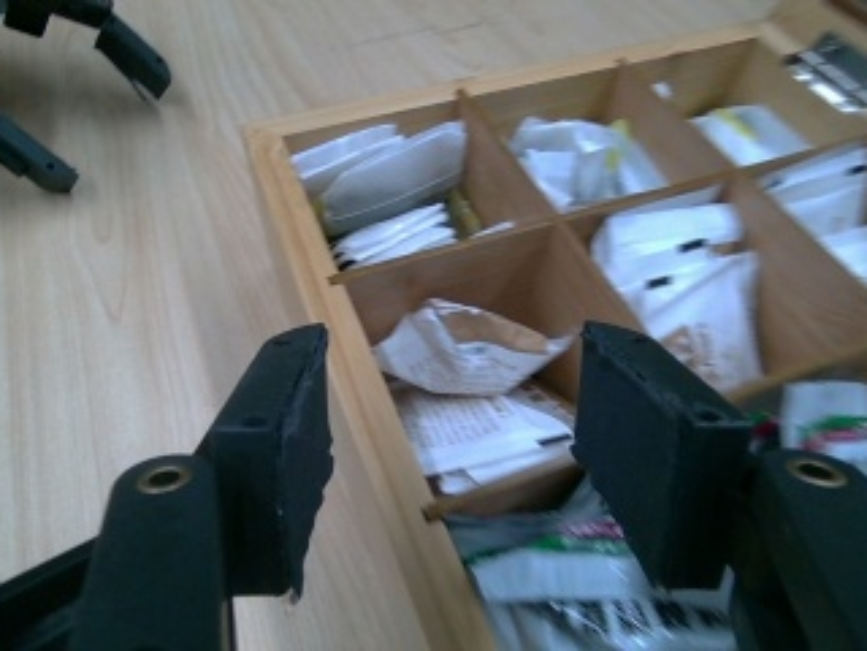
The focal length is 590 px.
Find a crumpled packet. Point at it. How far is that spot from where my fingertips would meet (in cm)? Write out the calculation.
Where the fingertips would meet: pixel (452, 359), depth ~ 11.2 cm
Crumpled packet: pixel (456, 343), depth ~ 17.9 cm
Forward = object depth - fingertip depth = 17.9 - 11.2 = 6.7 cm
Right of the fingertips ~ 0.7 cm
Down from the fingertips ~ -0.1 cm
Distance = sqrt(forward**2 + right**2 + down**2) = sqrt(6.7**2 + 0.7**2 + (-0.1)**2) = 6.7 cm
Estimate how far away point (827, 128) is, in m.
0.229
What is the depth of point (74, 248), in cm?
26.9
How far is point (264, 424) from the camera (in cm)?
7.1
